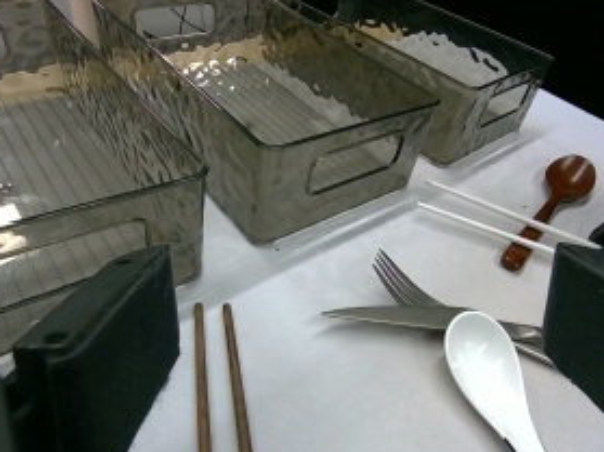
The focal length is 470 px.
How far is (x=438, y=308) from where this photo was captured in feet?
0.91

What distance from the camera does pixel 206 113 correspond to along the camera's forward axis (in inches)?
11.62

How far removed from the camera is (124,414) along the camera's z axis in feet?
0.25

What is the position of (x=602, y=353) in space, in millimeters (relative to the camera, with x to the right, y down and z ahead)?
(52, 22, 78)

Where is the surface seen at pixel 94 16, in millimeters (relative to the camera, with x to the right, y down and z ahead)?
(-172, -174, 400)

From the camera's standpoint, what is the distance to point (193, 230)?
0.25m

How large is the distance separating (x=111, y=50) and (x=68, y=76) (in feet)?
0.13

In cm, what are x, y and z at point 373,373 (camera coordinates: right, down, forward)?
(3.8, 7.9, 24.7)

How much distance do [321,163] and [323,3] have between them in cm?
28.9

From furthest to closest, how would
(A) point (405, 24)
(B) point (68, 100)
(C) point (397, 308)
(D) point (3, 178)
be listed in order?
1. (A) point (405, 24)
2. (B) point (68, 100)
3. (D) point (3, 178)
4. (C) point (397, 308)

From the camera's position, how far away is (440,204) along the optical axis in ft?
1.22

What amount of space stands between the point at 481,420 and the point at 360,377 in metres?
0.07

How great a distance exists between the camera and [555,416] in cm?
24.1

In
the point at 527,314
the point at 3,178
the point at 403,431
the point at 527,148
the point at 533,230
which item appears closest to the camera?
the point at 403,431

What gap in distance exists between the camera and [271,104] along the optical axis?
448 mm

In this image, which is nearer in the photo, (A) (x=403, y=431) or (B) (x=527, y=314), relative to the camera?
(A) (x=403, y=431)

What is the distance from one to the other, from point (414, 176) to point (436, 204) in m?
0.04

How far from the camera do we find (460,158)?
1.374ft

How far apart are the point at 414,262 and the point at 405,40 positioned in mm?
352

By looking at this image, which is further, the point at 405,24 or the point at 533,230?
the point at 405,24

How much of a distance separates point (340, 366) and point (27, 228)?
16.0 centimetres

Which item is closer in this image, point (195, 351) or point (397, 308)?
point (195, 351)

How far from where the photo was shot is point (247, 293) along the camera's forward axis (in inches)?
10.93
